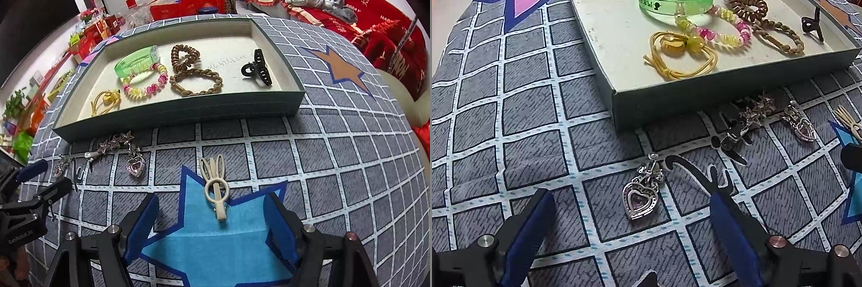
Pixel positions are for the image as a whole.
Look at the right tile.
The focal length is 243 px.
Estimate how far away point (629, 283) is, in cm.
9.9
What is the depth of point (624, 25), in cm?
20.0
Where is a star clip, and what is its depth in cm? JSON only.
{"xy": [747, 118], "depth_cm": 14.4}
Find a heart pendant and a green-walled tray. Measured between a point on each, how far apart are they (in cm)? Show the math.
Heart pendant: at (641, 197), depth ~ 12.1 cm
Green-walled tray: at (726, 89), depth ~ 14.1 cm
Gap across the image ~ 8.0 cm
Depth gap = 14.1 - 12.1 = 2.0 cm
Distance = sqrt(gap across the image**2 + depth gap**2) = sqrt(8.0**2 + 2.0**2) = 8.2 cm
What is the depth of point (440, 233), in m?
0.10
